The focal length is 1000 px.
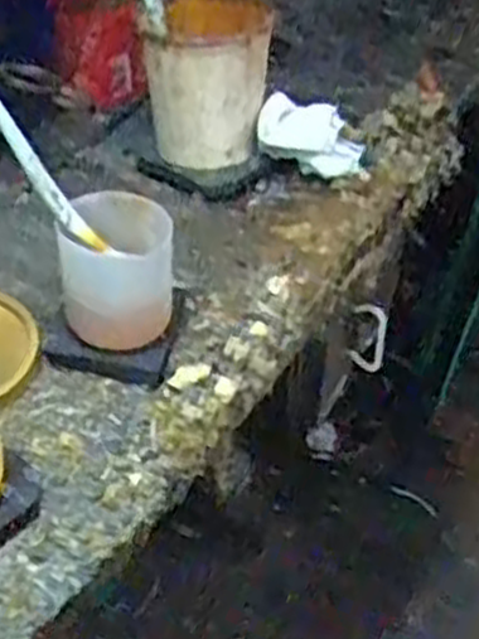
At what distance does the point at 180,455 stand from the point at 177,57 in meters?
0.28

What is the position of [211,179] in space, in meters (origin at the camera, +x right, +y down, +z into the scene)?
(-0.021, -0.100, 0.727)

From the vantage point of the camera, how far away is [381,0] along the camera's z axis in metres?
1.07

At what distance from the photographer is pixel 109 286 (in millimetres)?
551

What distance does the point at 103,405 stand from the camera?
55.7cm

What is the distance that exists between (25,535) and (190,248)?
25.2 centimetres

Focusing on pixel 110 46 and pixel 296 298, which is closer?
pixel 296 298

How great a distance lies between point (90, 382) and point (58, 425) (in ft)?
0.11

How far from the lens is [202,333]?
1.989ft

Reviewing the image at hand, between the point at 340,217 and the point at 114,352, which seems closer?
the point at 114,352

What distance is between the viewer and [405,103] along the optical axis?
2.425 feet

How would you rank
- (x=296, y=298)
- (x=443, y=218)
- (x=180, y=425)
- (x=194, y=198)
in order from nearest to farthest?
(x=180, y=425)
(x=296, y=298)
(x=194, y=198)
(x=443, y=218)

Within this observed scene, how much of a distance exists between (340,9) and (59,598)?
839 mm

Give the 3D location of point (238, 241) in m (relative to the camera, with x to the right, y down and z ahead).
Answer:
(-0.001, -0.052, 0.678)

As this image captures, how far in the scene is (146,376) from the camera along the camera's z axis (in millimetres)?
570

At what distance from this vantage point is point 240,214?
707mm

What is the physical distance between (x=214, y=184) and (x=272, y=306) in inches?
5.67

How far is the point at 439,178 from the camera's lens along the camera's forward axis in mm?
774

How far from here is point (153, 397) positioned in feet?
1.84

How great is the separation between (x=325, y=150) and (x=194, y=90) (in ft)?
0.33

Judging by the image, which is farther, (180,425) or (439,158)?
(439,158)

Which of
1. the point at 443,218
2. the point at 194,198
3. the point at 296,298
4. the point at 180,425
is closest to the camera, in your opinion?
the point at 180,425

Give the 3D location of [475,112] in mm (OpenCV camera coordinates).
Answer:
(267, -233, 1177)
